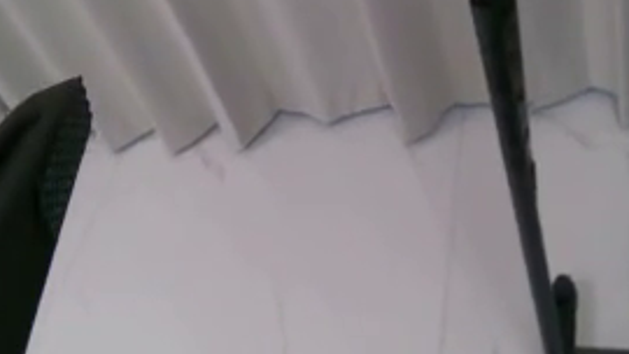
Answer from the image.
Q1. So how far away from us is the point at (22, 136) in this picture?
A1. 0.20 metres.

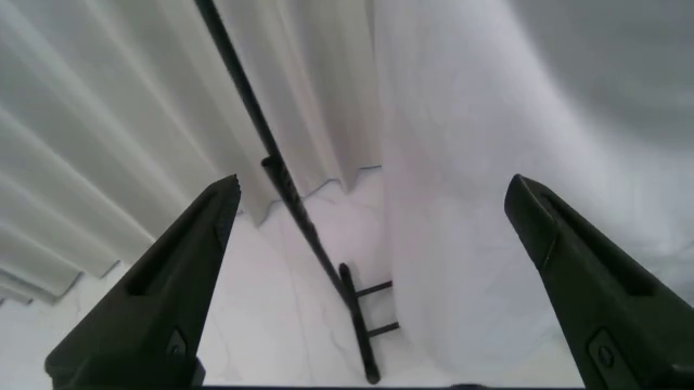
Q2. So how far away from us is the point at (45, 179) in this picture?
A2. 1.10 metres.

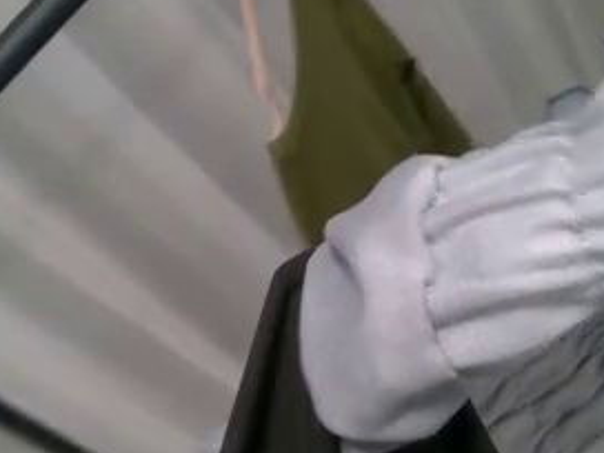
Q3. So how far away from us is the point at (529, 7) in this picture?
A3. 1.59 metres.

